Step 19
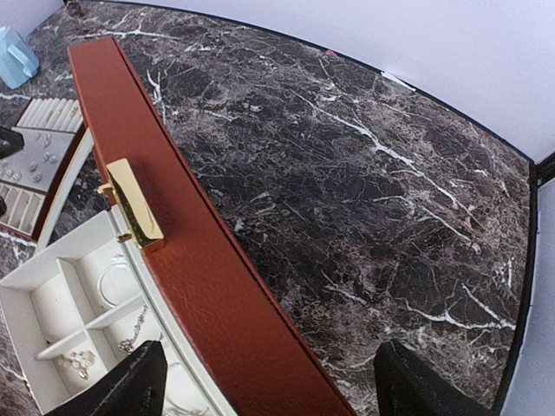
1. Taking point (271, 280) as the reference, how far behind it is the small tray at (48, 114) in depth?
4.6 centimeters
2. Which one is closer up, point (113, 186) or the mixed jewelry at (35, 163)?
point (113, 186)
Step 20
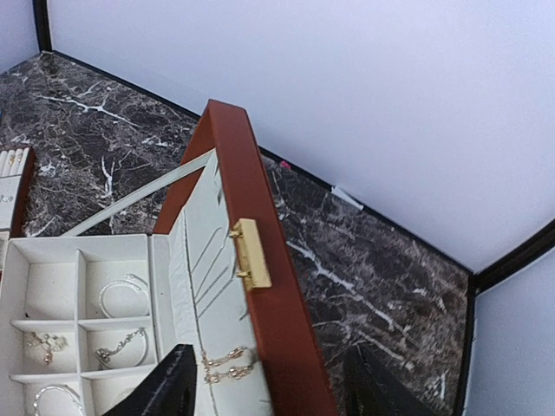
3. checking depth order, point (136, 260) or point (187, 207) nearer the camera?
point (187, 207)
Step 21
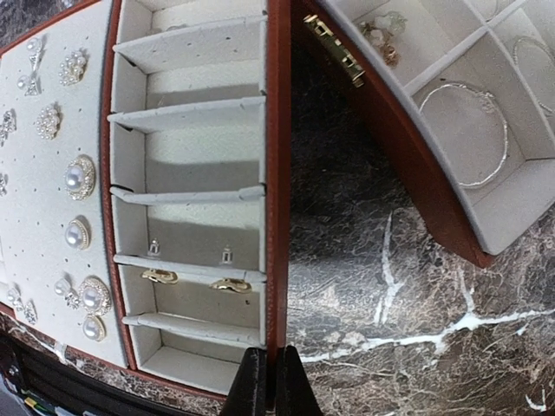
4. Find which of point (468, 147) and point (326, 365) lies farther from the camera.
point (326, 365)
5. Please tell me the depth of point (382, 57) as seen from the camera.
15.0 centimeters
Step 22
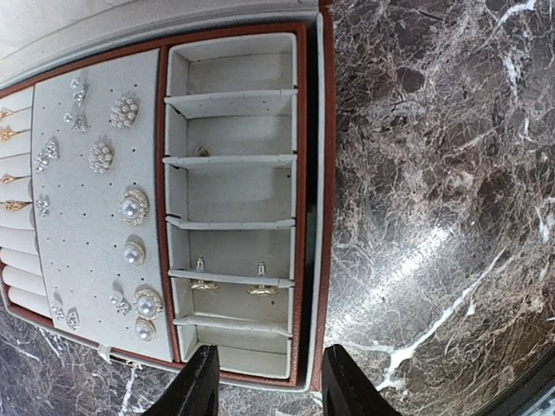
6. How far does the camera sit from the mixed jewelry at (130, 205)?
12.1 centimeters
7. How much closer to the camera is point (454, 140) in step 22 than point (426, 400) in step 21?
2.3 centimeters
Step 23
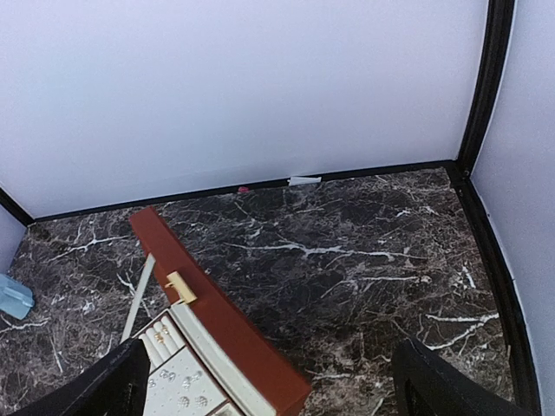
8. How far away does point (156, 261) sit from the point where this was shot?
24.6 centimeters
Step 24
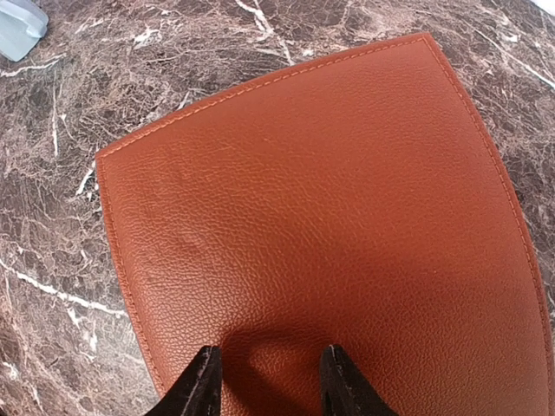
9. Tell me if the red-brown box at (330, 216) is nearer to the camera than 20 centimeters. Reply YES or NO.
YES
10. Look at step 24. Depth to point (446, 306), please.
9.0 centimeters
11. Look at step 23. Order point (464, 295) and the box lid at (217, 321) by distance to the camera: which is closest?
the box lid at (217, 321)
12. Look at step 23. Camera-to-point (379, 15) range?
33.2 centimeters
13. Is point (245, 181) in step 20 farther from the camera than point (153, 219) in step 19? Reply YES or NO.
YES
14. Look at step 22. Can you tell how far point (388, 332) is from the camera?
17.3 centimeters
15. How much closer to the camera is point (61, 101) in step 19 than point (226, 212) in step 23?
19.5 centimeters
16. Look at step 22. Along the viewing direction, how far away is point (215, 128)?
12.3 centimeters
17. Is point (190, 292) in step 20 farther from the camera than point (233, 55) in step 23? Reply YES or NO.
NO
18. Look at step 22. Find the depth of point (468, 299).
16.0 centimeters
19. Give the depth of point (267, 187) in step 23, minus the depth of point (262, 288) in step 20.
45.9 centimeters
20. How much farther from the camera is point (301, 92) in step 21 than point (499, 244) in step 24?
7.2 centimeters
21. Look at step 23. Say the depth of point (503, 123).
37.4 centimeters
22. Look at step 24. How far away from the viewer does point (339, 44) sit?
21.0 centimeters
